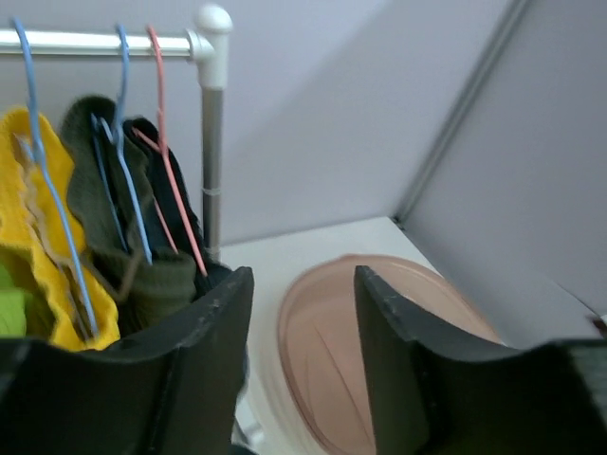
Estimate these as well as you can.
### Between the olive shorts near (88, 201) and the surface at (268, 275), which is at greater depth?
The surface at (268, 275), it's more distant.

